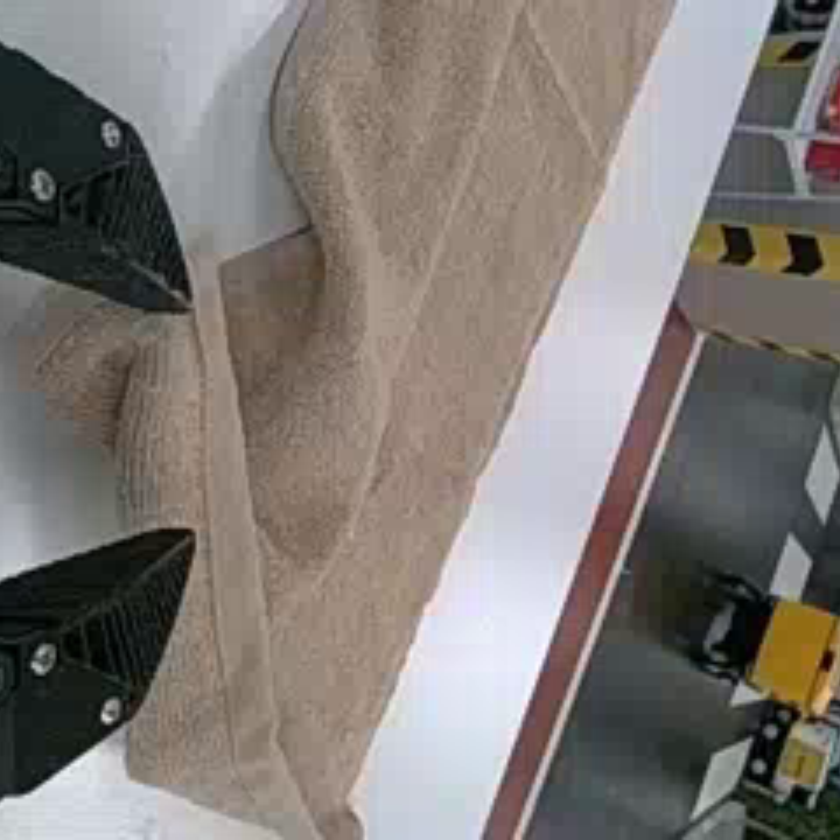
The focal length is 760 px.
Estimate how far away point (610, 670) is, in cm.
336.8
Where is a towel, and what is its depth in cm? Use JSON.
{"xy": [295, 411], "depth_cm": 27.7}
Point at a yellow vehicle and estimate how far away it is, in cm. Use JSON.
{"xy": [775, 642], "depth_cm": 432.3}
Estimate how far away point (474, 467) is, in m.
0.394
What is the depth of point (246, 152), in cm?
26.3
